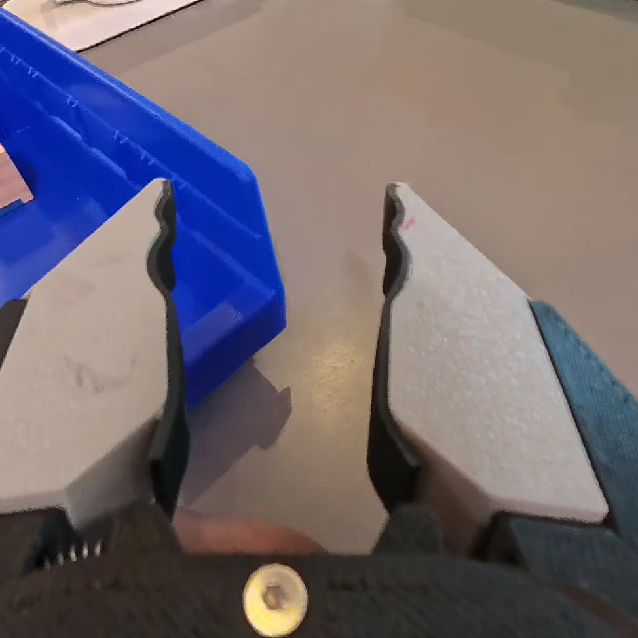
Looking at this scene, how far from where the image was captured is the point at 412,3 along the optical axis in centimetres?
43.5

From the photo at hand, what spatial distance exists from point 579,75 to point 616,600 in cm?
39.6

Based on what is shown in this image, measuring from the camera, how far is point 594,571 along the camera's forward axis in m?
0.063

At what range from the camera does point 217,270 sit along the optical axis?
0.229 m

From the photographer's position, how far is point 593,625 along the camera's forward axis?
0.056 metres

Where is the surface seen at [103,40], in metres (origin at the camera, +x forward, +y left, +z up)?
(0.425, 0.194, 0.252)

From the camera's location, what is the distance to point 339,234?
292mm

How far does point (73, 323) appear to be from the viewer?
0.279 ft

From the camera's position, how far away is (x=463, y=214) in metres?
0.296

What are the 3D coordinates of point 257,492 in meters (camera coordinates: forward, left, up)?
(0.220, 0.025, -0.064)

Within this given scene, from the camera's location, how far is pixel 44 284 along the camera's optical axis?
91 millimetres

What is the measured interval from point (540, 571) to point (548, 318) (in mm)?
43

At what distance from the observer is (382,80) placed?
1.220 feet

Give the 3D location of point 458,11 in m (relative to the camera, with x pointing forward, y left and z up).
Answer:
(0.424, -0.119, 0.268)
